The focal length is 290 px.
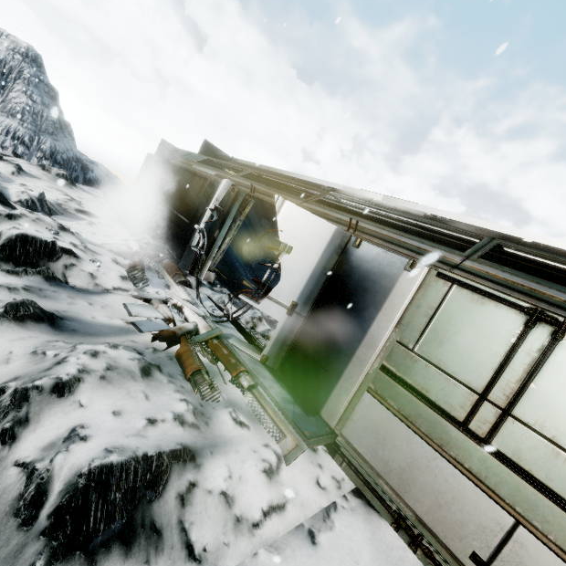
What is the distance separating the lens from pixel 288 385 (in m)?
4.89

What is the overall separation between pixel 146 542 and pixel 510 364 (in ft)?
12.1

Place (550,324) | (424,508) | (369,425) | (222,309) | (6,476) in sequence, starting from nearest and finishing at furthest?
(6,476), (550,324), (424,508), (369,425), (222,309)

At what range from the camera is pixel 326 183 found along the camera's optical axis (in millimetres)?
9813

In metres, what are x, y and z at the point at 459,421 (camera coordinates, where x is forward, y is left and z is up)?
(3.17, -1.92, -1.50)

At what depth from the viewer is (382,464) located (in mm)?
3586

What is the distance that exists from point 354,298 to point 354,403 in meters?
1.54

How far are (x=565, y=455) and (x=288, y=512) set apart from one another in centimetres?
265

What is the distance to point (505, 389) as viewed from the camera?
2.98m

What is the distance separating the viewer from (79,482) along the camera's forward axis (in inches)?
81.9

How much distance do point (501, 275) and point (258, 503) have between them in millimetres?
3900

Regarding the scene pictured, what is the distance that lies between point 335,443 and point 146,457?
2.58m

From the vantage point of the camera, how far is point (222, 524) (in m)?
2.67

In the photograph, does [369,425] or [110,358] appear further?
[369,425]

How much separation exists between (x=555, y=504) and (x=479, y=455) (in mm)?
597

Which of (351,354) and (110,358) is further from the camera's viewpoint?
(351,354)

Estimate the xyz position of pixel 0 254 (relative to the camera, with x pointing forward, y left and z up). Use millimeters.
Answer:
(4942, 4734, 484)

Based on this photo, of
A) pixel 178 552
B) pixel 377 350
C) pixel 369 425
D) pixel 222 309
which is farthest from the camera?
pixel 222 309

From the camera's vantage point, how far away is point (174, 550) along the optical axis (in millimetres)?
2387

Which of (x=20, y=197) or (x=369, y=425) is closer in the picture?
(x=369, y=425)

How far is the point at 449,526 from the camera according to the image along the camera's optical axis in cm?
301

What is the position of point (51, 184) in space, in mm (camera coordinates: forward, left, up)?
(11179, 8804, 3741)

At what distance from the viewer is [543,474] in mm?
2655
